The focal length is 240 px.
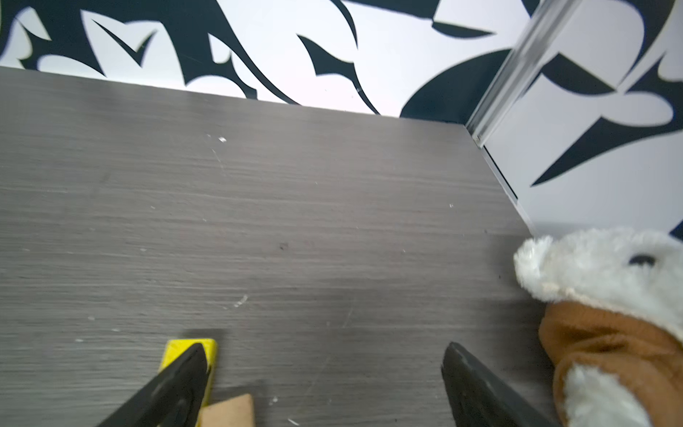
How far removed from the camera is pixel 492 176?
1.239 ft

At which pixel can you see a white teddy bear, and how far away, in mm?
(604, 282), 194 mm

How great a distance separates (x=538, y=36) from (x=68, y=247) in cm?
65.0

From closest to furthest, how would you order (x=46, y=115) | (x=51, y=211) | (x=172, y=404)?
1. (x=172, y=404)
2. (x=51, y=211)
3. (x=46, y=115)

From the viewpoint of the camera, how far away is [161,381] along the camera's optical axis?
0.070 m

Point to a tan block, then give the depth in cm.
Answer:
(228, 411), 14.6 cm

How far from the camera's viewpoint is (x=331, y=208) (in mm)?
281

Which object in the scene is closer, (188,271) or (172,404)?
(172,404)

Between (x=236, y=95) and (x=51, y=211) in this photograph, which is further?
(x=236, y=95)

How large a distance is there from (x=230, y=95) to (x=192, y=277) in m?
0.334

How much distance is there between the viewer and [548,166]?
399 millimetres

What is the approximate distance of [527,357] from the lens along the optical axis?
215 mm

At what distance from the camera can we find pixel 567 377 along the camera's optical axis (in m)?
0.159

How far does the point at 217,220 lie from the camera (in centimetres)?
24.4

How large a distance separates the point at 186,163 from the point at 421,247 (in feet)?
0.951

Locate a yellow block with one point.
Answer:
(208, 350)

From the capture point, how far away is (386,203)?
0.302 metres

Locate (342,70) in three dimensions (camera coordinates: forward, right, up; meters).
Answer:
(0.417, 0.000, 0.228)

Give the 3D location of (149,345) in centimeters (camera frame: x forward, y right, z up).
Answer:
(16.9, -14.0, -8.9)

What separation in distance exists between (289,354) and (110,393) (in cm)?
11.5
